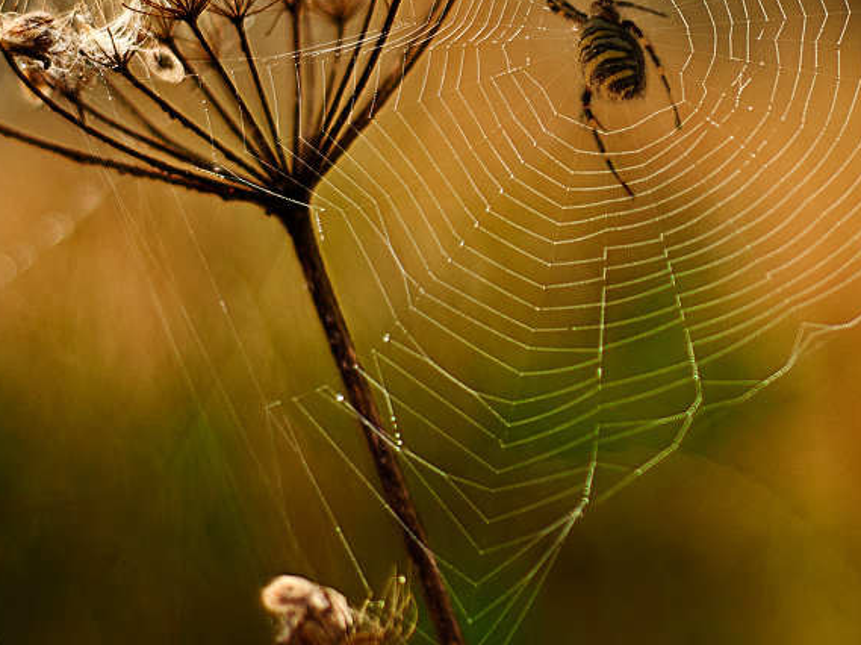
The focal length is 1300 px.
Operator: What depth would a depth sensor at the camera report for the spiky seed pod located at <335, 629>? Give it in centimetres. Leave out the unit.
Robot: 17.1
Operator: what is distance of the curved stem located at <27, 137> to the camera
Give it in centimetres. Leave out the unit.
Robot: 18.7
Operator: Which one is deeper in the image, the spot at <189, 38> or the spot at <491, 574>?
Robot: spot at <491, 574>
